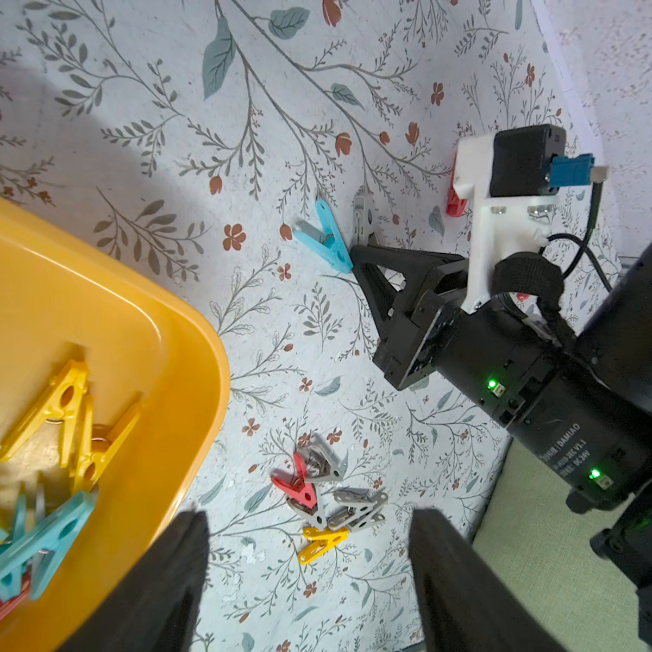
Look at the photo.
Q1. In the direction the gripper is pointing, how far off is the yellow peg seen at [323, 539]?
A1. Approximately 17.1 centimetres.

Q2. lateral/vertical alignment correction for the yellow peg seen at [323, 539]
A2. Move 0.6 centimetres right and 25.6 centimetres down.

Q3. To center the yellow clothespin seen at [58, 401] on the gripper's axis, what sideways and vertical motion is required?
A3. You'd move 13.3 centimetres left and 3.1 centimetres down.

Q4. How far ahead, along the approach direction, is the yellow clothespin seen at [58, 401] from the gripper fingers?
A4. Approx. 8.9 centimetres.

